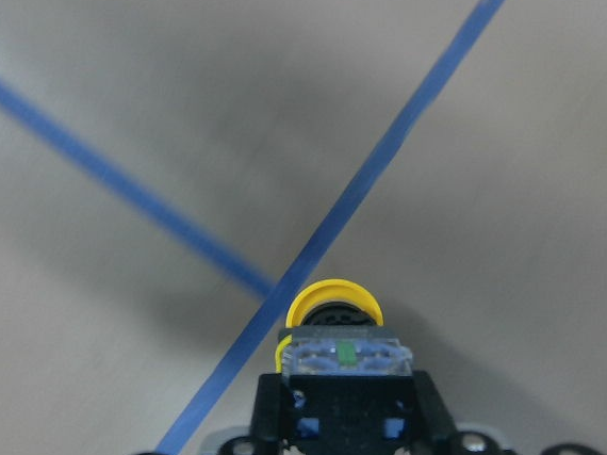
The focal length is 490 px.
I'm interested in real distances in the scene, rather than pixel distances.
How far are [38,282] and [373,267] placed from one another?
0.16 meters

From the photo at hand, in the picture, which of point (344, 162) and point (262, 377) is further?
point (344, 162)

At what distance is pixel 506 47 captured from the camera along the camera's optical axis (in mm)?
245

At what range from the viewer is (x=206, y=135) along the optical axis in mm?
242

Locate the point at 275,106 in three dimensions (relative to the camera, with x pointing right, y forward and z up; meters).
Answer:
(-0.014, 0.238, 0.059)

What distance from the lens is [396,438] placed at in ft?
0.46

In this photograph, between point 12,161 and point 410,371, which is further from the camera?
point 12,161

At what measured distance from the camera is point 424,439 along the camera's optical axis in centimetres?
12.9

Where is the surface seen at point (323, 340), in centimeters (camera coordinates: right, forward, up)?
(0.6, 15.6, -3.6)

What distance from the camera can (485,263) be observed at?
23.6 cm

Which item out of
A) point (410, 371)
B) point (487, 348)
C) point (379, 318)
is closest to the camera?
point (410, 371)

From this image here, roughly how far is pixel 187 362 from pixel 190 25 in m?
0.17

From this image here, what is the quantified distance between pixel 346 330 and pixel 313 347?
0.01 m

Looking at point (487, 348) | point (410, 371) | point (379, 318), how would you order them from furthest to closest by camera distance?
point (487, 348) > point (379, 318) > point (410, 371)

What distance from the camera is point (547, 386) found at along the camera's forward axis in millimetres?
235

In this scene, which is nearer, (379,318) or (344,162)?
(379,318)

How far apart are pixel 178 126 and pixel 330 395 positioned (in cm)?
16.1

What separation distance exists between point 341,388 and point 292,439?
0.063 feet

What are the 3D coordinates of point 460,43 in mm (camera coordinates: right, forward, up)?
(78, 244, 91)

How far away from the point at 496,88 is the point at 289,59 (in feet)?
0.34

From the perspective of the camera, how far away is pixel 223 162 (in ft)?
0.79

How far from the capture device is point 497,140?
0.788 ft

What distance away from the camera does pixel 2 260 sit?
234 millimetres
